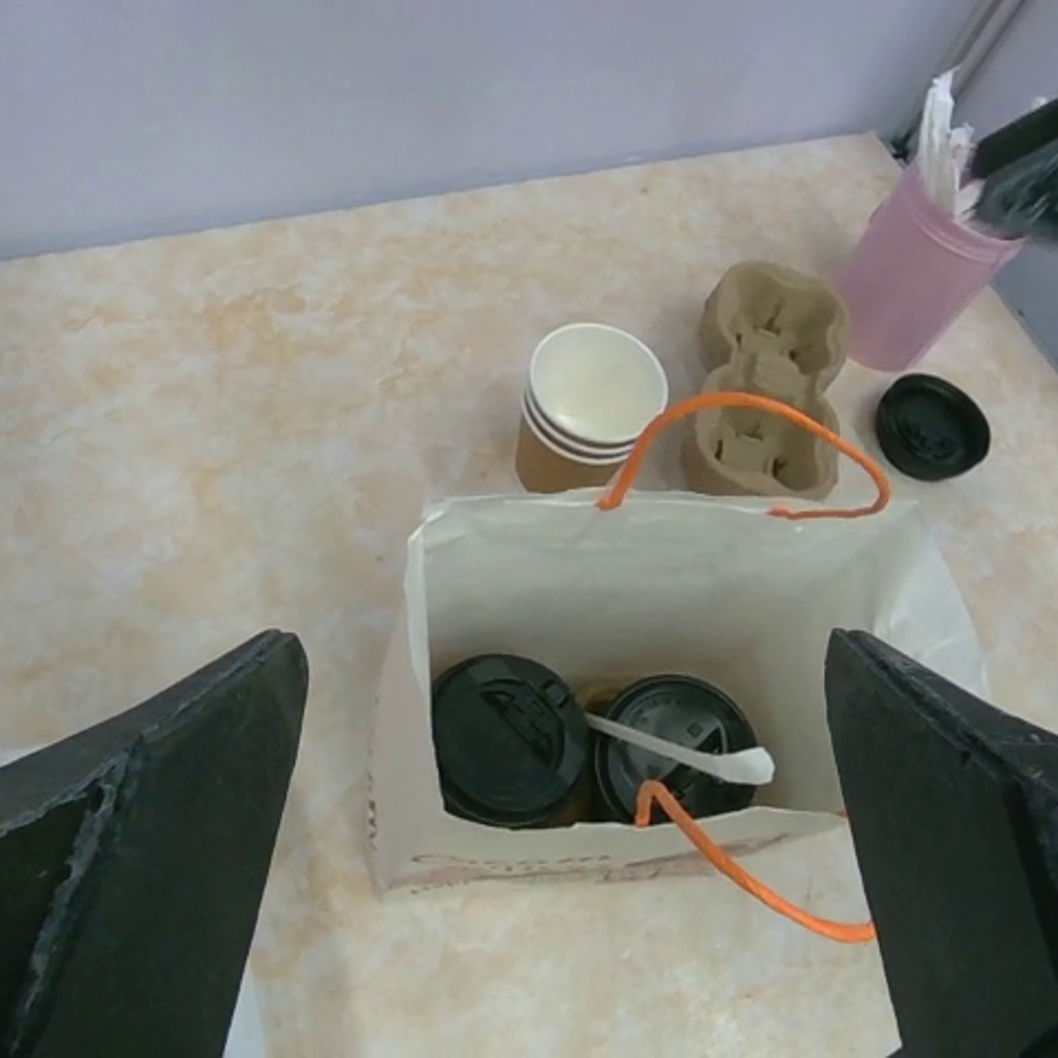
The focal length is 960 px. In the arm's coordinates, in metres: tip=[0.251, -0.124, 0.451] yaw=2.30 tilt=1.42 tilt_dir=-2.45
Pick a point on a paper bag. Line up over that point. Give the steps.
Paper bag: at (693, 585)
Going straight down, the gripper lands at: (390, 974)
Error right in the image ≈ 0.119 m
Error up in the image ≈ 0.155 m
Image right, in the arm's axes = (cos(yaw), sin(yaw)) = (cos(2.30), sin(2.30)) = (-0.666, 0.746)
Image up, in the arm's axes = (-sin(yaw), cos(yaw)) = (-0.746, -0.666)
Move = error right * image right + error up * image up = 0.119 * (-0.666, 0.746) + 0.155 * (-0.746, -0.666) = (-0.195, -0.014) m
Goal = tip + move = (0.251, -0.124) + (-0.195, -0.014) = (0.056, -0.138) m
Length of the move = sqrt((-0.195)^2 + (-0.014)^2) = 0.196 m
Lined up before the move (within 0.02 m)? 0.196 >= 0.02, so no
